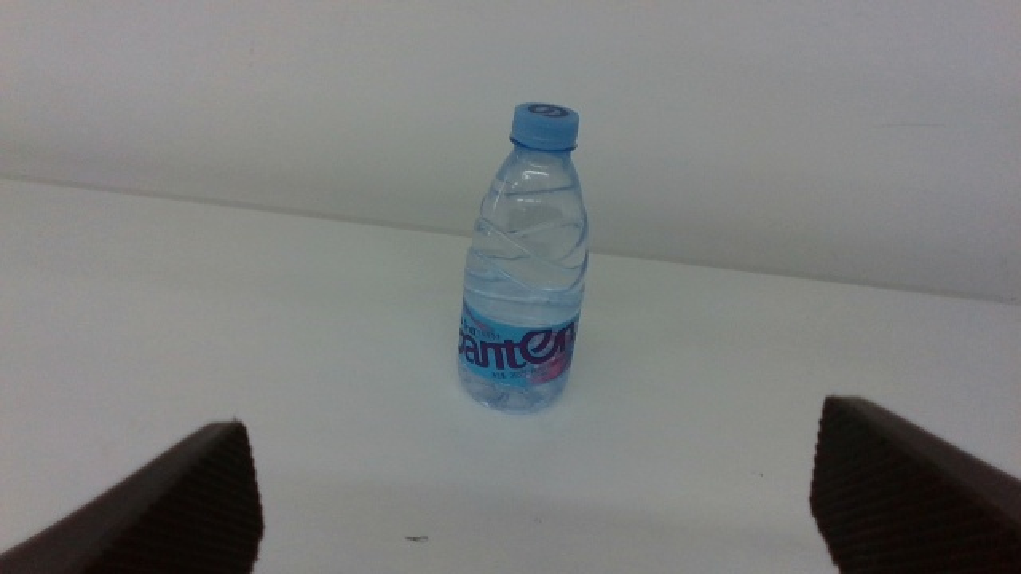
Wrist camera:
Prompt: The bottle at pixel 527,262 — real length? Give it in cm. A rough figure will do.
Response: 16 cm

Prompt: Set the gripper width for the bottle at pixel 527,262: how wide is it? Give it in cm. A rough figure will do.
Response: 6 cm

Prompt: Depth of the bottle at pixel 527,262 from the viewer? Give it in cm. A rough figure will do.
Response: 34 cm

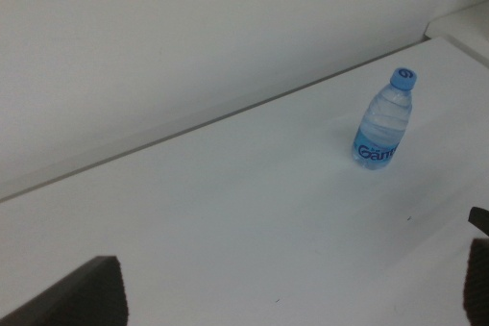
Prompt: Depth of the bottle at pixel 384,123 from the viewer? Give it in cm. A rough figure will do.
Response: 62 cm

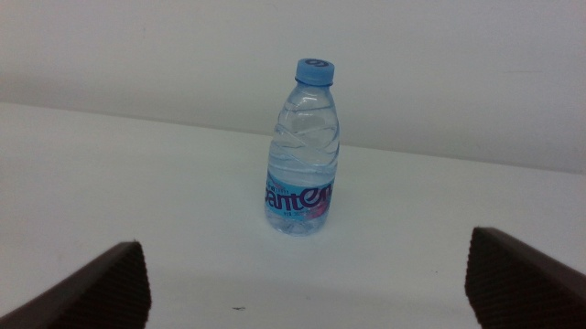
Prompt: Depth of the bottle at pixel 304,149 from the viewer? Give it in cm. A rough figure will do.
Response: 35 cm

